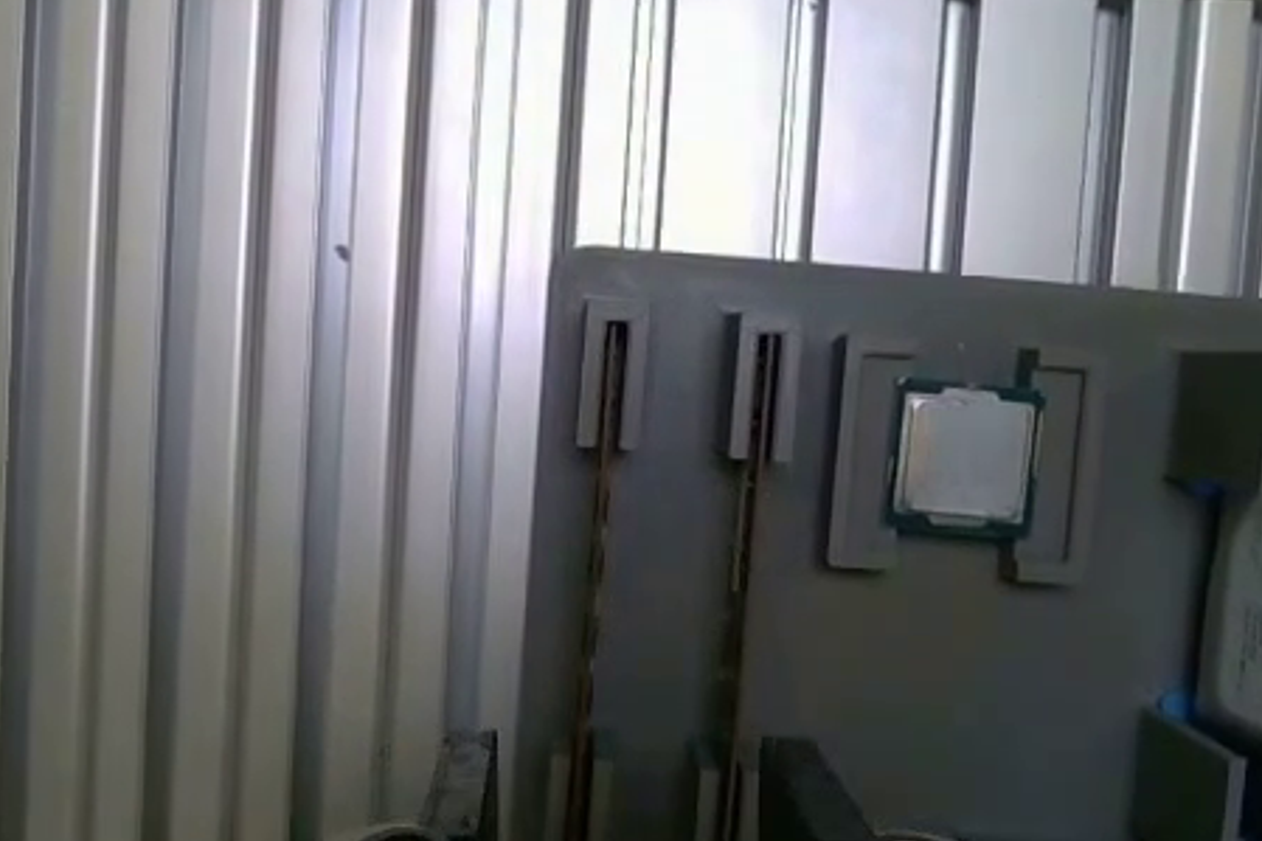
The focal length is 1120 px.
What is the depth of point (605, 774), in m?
0.262
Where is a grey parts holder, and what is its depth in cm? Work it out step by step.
Pixel: (971, 679)
Edges: (531, 580), (1193, 629)
Apparent span = sqrt((1193 - 531)^2 + (629 - 580)^2) = 664 px
Real span: about 16.8 cm
Distance from the camera = focal length * real span / apparent span = 1120 * 16.8 / 664 = 28.3 cm
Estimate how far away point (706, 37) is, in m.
0.280
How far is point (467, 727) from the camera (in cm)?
28.8
